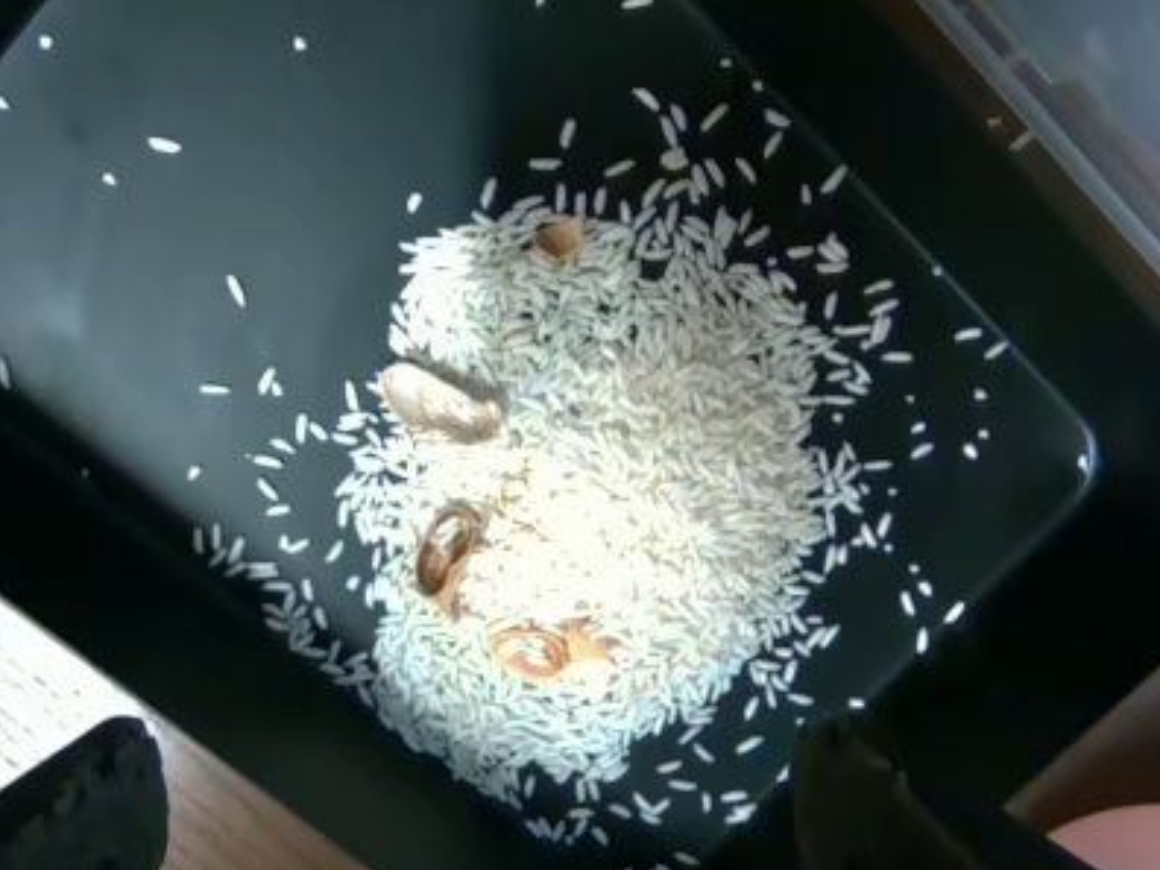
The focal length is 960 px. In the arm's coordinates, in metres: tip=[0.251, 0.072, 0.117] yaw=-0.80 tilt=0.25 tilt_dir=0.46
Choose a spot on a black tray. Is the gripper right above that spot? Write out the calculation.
Black tray: pixel (1094, 531)
Spot straight below the gripper: (428, 462)
Offset right in the picture ≈ 0.157 m
Offset up in the picture ≈ -0.018 m
Picture right, in the arm's axes = (cos(yaw), sin(yaw)) = (cos(-0.80), sin(-0.80)) = (0.697, -0.717)
Picture up, in the arm's axes = (-sin(yaw), cos(yaw)) = (0.717, 0.697)
Move = offset right × picture right + offset up × picture up = 0.157 × (0.697, -0.717) + (-0.018) × (0.717, 0.697) = (0.097, -0.125) m
Target = tip + move = (0.251, 0.072) + (0.097, -0.125) = (0.348, -0.053) m
Length of the move = √(0.097² + (-0.125)²) = 0.158 m
Lined up (within 0.02 m)? 0.158 ≥ 0.02, so no
